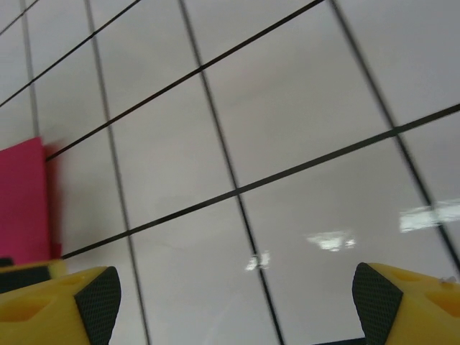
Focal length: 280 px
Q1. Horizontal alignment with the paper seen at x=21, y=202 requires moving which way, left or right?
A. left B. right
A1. A. left

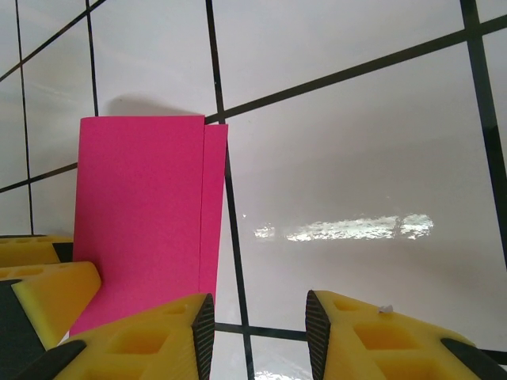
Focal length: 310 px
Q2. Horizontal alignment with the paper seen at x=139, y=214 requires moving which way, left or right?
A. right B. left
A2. B. left

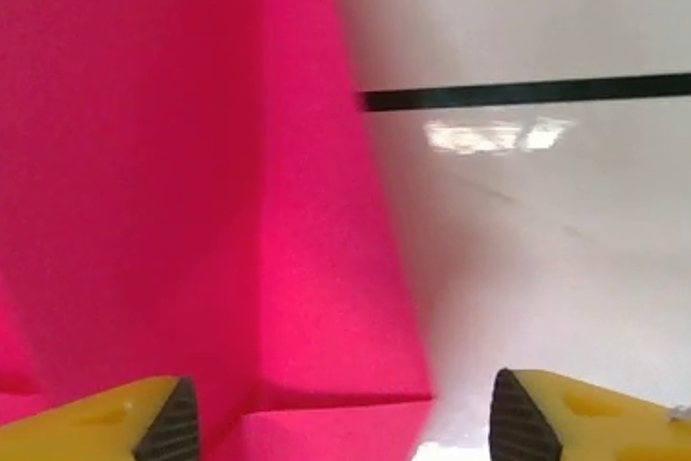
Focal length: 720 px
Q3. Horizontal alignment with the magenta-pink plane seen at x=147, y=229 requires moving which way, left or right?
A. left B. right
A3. A. left

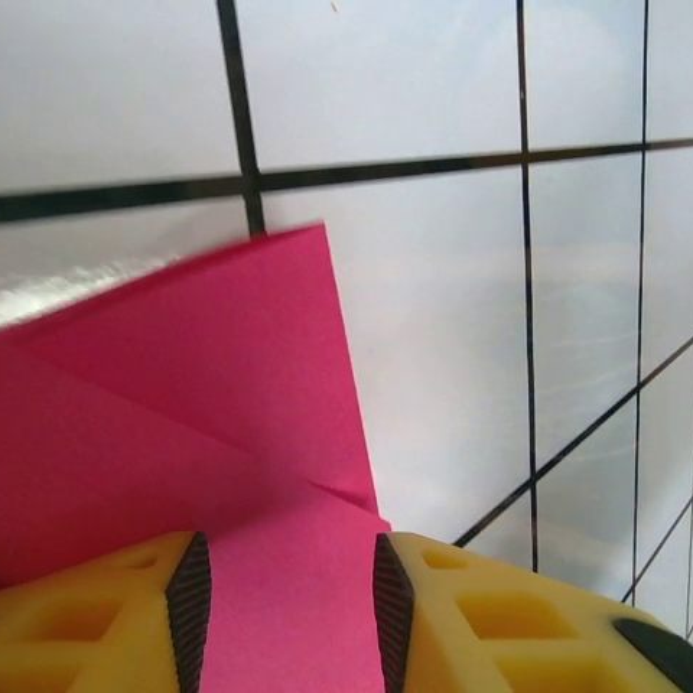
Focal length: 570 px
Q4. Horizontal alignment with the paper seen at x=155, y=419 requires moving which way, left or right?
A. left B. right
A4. A. left

